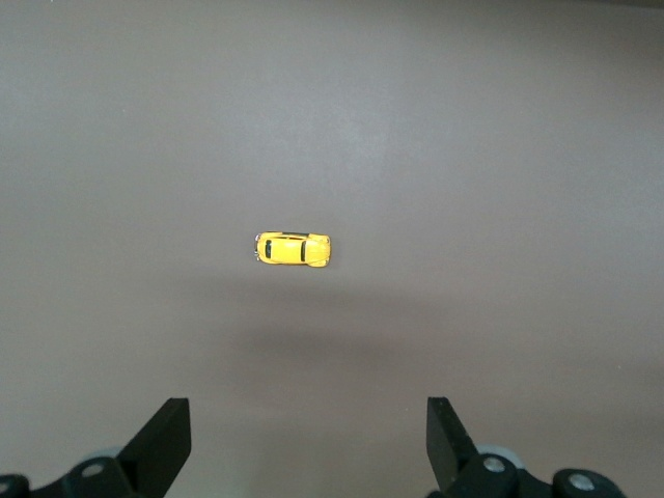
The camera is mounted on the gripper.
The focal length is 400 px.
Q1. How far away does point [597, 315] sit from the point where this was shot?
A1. Around 61.5 cm.

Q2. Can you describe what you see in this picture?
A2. A small yellow toy car sits on a plain grey surface, with two black gripper fingers visible at the bottom of the view.

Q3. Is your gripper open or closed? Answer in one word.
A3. Open

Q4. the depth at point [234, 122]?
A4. The camera is 57.6 cm from point [234, 122].

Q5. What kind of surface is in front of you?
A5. A plain, smooth grey surface

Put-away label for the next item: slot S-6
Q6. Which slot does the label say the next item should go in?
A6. The next item should go in slot S-6.

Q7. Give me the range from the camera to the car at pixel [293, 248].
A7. It's roughly 56.4 cm from the lens.

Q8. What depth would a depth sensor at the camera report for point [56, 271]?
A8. It's roughly 60.3 cm from the lens.

